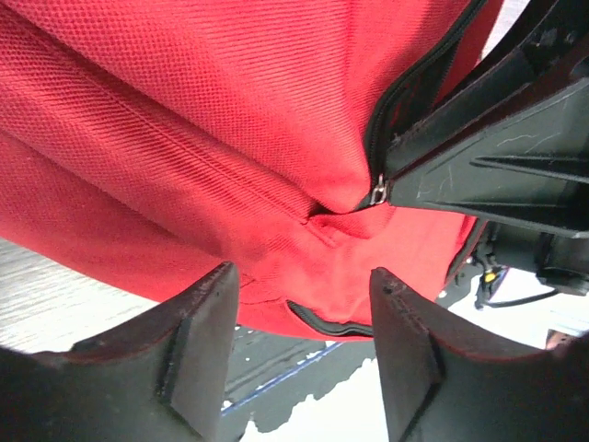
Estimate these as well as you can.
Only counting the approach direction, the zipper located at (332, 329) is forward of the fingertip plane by 1.5 centimeters.
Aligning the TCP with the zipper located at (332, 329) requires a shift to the right.
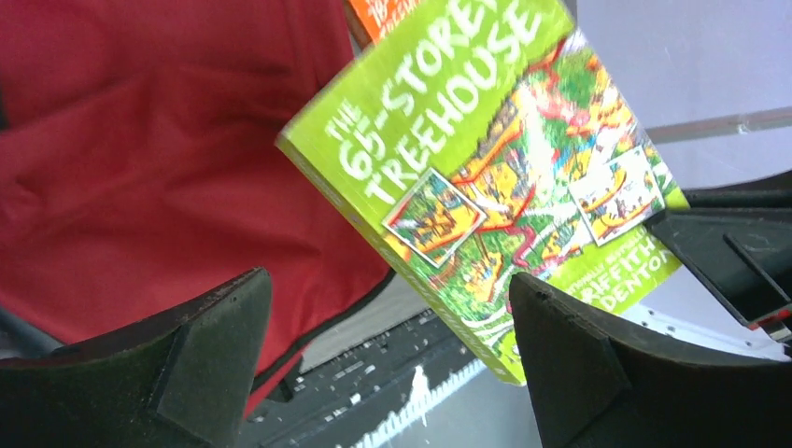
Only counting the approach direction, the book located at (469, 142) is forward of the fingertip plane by 6.6 centimeters.
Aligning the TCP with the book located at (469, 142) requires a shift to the right.
